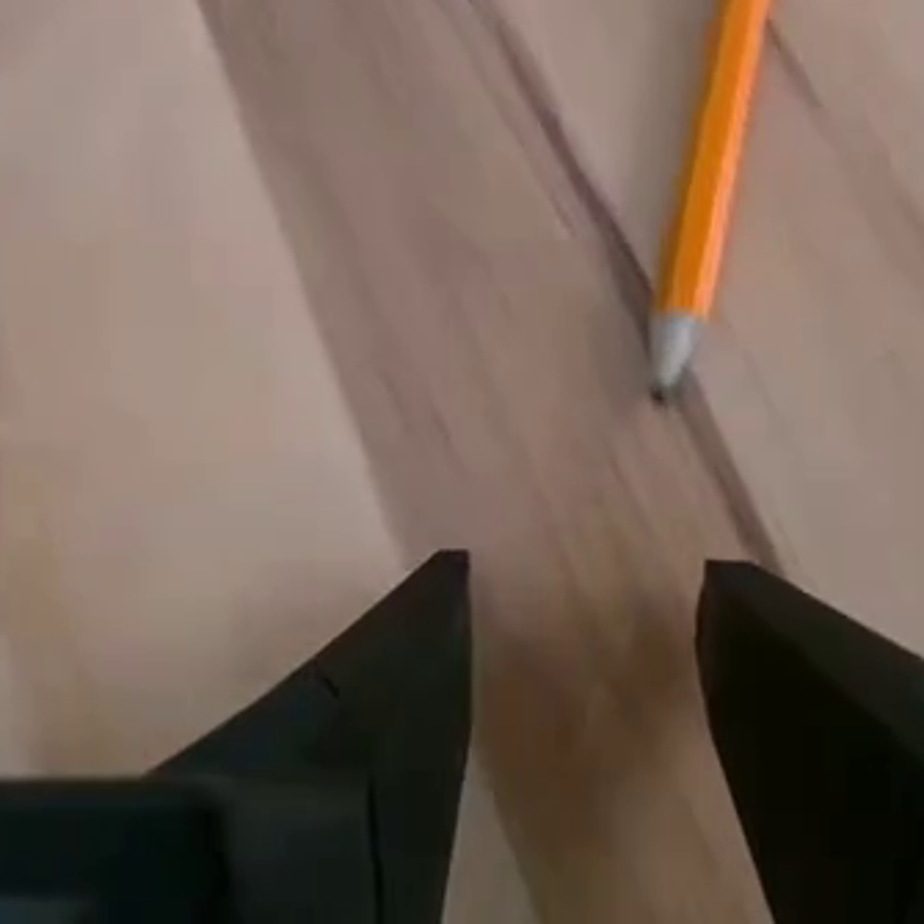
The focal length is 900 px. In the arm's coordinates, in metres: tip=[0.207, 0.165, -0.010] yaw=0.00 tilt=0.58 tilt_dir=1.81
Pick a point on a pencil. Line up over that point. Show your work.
Pencil: at (718, 136)
Going straight down, the gripper lands at: (599, 589)
Gap right in the image ≈ 0.017 m
Gap up in the image ≈ 0.058 m
Image right, in the arm's axes = (cos(yaw), sin(yaw)) = (cos(0.00), sin(0.00)) = (1.000, 0.000)
Image up, in the arm's axes = (-sin(yaw), cos(yaw)) = (0.000, 1.000)
Move = gap right * image right + gap up * image up = 0.017 * (1.000, 0.000) + 0.058 * (0.000, 1.000) = (0.017, 0.058) m
Target = tip + move = (0.207, 0.165) + (0.017, 0.058) = (0.224, 0.223) m
Length of the move = sqrt(0.017^2 + 0.058^2) = 0.060 m
Already lined up (within 0.02 m)? 0.060 >= 0.02, so no
